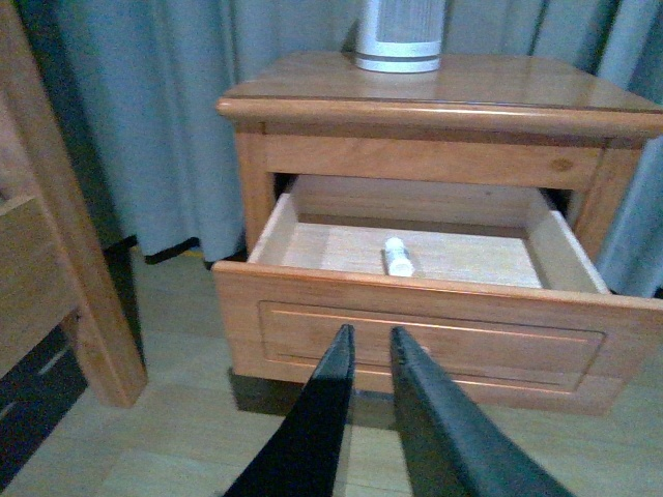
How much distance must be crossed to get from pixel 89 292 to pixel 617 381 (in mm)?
620

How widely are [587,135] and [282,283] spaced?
1.164ft

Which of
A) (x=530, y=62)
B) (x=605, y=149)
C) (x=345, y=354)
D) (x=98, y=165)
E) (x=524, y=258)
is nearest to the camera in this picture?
(x=345, y=354)

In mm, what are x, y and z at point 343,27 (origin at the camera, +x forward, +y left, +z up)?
(751, -22, 416)

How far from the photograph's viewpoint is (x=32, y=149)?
0.450 metres

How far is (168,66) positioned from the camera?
784 millimetres

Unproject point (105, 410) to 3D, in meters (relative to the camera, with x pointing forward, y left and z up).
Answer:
(0.675, 0.373, -0.257)

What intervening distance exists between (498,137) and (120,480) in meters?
0.674

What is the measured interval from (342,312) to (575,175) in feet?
1.035

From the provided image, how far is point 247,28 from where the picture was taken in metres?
0.697

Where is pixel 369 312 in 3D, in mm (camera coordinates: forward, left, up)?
(360, -33, -50)

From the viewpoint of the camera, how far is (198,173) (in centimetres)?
85.7

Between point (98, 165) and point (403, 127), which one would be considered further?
point (98, 165)

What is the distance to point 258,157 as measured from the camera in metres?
0.502

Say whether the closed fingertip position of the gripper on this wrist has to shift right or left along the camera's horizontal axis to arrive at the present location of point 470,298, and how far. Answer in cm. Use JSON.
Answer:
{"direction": "right", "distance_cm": 10.4}

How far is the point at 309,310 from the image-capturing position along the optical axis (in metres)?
0.369

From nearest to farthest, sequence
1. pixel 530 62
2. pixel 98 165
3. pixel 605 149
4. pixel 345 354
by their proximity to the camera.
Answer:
1. pixel 345 354
2. pixel 605 149
3. pixel 530 62
4. pixel 98 165

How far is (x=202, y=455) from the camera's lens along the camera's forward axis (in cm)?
61.6

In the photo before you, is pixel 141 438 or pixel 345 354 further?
pixel 141 438

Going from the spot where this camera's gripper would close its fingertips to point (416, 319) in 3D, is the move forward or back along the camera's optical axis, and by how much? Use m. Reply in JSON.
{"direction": "forward", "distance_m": 0.254}

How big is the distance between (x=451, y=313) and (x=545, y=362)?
100 millimetres

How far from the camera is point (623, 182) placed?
0.452 m

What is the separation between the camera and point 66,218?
0.510 m

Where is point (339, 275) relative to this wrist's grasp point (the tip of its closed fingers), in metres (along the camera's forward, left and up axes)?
(0.247, 0.002, 0.003)

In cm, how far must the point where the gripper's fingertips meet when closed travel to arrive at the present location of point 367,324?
26.9

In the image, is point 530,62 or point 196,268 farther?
point 196,268

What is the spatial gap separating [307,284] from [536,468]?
0.972 ft
